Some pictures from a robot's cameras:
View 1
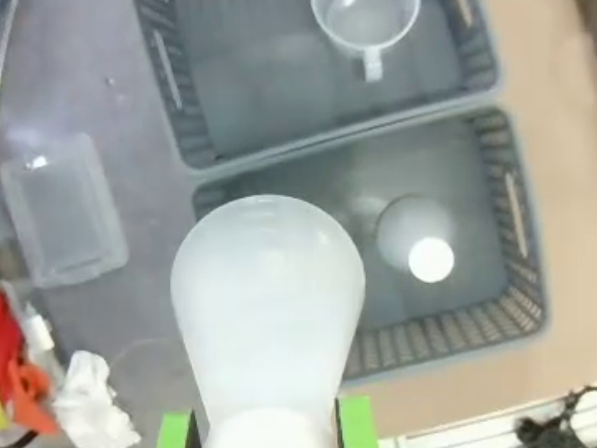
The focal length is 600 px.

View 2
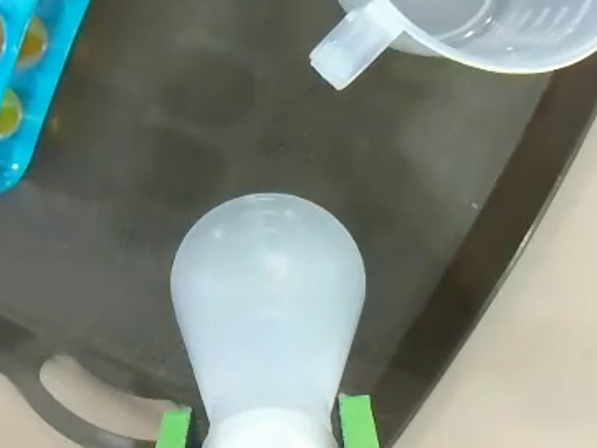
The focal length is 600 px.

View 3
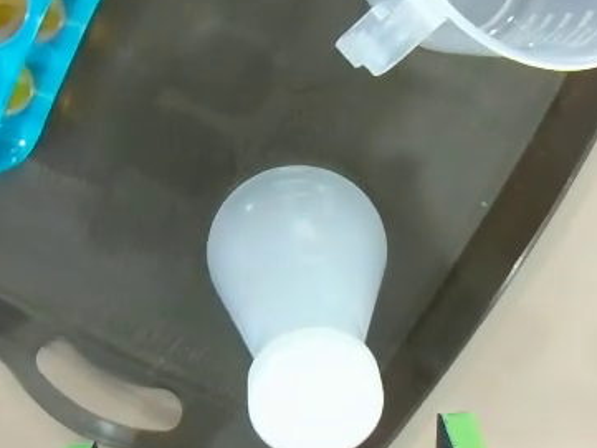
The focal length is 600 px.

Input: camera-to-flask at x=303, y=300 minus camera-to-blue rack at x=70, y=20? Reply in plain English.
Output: My estimate is -53 mm.
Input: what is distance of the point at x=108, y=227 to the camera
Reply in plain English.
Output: It's about 286 mm away.
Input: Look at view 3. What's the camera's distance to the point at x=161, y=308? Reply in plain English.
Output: Its depth is about 299 mm.
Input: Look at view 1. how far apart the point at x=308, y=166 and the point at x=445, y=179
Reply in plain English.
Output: Best guess: 149 mm.
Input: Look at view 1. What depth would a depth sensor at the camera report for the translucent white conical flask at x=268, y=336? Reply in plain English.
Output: The depth is 170 mm.
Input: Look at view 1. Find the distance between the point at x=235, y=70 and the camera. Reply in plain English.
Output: 638 mm, roughly.
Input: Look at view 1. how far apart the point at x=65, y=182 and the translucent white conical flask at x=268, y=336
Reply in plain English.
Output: Roughly 1537 mm.
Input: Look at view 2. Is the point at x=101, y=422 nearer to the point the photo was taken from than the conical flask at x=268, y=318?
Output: no
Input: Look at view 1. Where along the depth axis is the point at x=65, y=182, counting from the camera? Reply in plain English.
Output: Estimated at 1564 mm.
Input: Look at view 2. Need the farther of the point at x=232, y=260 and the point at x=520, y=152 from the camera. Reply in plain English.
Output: The point at x=520, y=152 is deeper.
